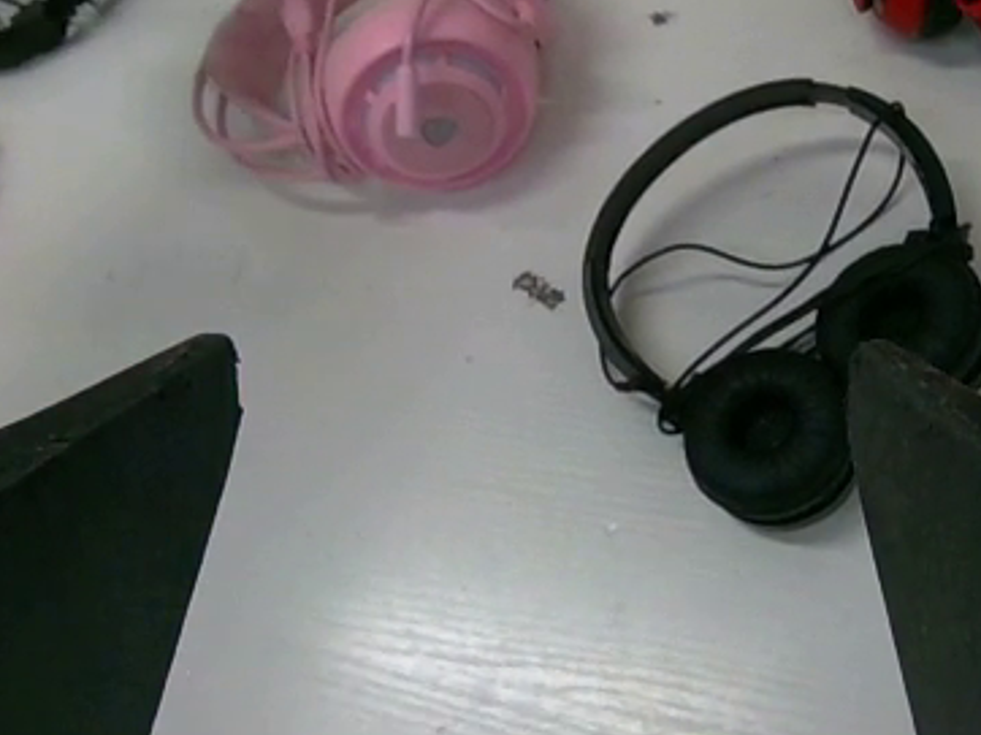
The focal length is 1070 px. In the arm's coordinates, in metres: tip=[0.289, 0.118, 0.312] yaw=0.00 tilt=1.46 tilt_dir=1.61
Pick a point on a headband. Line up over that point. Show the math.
Headband: pixel (776, 96)
Where the gripper would land: (823, 707)
Offset right in the picture: about 0.015 m (as if seen from straight overhead; perspective puts the point's pixel left of the landing spot)
Offset up in the picture: about 0.238 m
Picture right, in the arm's axes = (cos(yaw), sin(yaw)) = (cos(0.00), sin(0.00)) = (1.000, 0.000)
Picture up, in the arm's axes = (-sin(yaw), cos(yaw)) = (0.000, 1.000)
Move = offset right * picture right + offset up * picture up = 0.015 * (1.000, 0.000) + 0.238 * (0.000, 1.000) = (0.015, 0.238) m
Target = tip + move = (0.289, 0.118) + (0.015, 0.238) = (0.304, 0.356) m
Length of the move = sqrt(0.015^2 + 0.238^2) = 0.238 m
Lined up before the move (within 0.02 m)? 0.238 >= 0.02, so no
